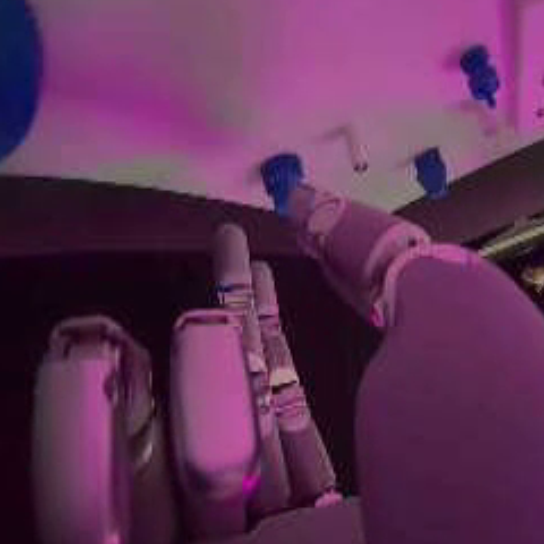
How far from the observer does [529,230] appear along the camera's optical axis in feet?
3.721

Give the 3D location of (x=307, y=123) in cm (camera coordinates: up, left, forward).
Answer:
(5.6, -1.5, 13.8)

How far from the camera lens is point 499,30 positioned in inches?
3.54

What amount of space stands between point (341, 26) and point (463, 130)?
121 mm

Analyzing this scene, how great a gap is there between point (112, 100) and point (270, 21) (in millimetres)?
56

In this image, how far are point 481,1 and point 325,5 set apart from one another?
0.191 ft

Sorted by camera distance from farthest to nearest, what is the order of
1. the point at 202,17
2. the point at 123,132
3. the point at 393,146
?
the point at 393,146, the point at 123,132, the point at 202,17

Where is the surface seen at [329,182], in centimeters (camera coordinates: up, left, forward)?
(4.8, -3.7, 20.0)

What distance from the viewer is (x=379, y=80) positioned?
0.119m

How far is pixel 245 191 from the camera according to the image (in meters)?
0.181

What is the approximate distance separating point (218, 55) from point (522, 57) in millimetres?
124

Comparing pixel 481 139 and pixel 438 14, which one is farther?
pixel 481 139

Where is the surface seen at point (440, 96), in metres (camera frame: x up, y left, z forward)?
(0.075, -0.081, 0.132)

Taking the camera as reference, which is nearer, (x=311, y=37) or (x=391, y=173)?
(x=311, y=37)

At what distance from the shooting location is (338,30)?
9.3cm

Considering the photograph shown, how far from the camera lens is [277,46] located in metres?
0.096

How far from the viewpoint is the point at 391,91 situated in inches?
4.96

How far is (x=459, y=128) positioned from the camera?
161 mm

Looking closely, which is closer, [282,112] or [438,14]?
[438,14]

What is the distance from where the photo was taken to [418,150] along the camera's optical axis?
0.183 m

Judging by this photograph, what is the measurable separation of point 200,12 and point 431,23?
8.0 cm

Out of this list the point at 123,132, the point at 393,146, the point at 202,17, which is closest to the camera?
the point at 202,17
